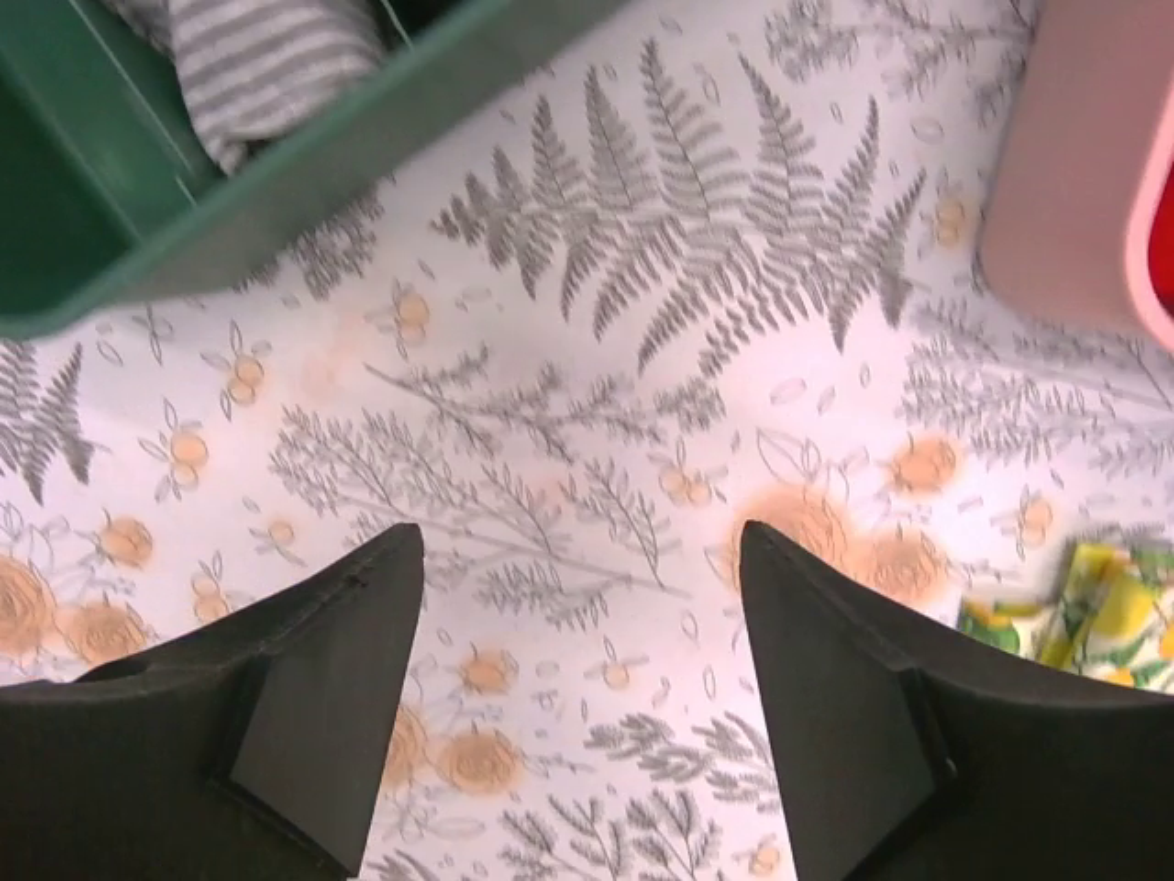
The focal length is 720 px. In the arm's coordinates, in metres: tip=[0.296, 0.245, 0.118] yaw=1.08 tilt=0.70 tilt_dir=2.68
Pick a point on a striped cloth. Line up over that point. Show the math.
Striped cloth: pixel (263, 65)
Where the gripper would land: (592, 453)
Offset right in the picture: about -0.074 m
Offset up in the picture: about 0.103 m
Picture right, in the arm's axes = (cos(yaw), sin(yaw)) = (cos(1.08), sin(1.08)) = (0.471, 0.882)
Picture up, in the arm's axes = (-sin(yaw), cos(yaw)) = (-0.882, 0.471)
Move = offset right * picture right + offset up * picture up = -0.074 * (0.471, 0.882) + 0.103 * (-0.882, 0.471) = (-0.126, -0.017) m
New position = tip + move = (0.296, 0.245) + (-0.126, -0.017) = (0.170, 0.228) m
Distance to move = sqrt((-0.126)^2 + (-0.017)^2) = 0.127 m
Lined up before moving (within 0.02 m)? 0.127 >= 0.02, so no
